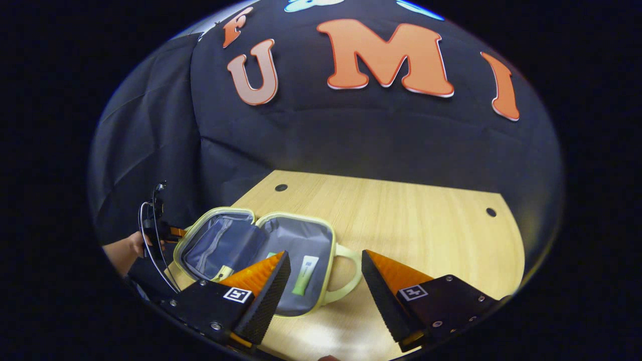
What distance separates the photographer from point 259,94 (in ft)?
1.625

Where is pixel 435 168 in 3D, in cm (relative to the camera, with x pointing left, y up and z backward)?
(-39.4, 7.2, -46.4)

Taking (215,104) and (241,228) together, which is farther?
(215,104)

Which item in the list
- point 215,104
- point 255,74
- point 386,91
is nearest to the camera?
point 386,91

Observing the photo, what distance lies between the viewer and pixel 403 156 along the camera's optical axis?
49.0cm

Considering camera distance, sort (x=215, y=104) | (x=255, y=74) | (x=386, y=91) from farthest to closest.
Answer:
(x=215, y=104)
(x=255, y=74)
(x=386, y=91)

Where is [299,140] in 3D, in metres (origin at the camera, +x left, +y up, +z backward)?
(0.090, 0.203, -0.606)

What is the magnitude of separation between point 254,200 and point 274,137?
1.028ft

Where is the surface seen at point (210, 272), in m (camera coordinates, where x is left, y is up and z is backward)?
(0.292, -0.255, -0.284)

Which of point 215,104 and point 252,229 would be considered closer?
point 252,229

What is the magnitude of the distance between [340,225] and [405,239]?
7.56 inches

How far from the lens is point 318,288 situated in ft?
0.910

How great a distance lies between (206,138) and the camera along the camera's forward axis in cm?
71.5

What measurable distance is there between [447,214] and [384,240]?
248 mm

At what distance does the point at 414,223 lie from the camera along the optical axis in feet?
1.346

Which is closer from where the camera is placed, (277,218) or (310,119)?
(277,218)

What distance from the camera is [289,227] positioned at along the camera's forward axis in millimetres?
430

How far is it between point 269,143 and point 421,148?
61.1 centimetres

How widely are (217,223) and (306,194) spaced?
34.9 cm

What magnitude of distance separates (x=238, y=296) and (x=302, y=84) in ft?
1.907

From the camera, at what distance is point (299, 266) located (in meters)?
0.340

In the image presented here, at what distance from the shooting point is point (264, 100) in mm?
513

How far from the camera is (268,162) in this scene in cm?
76.4
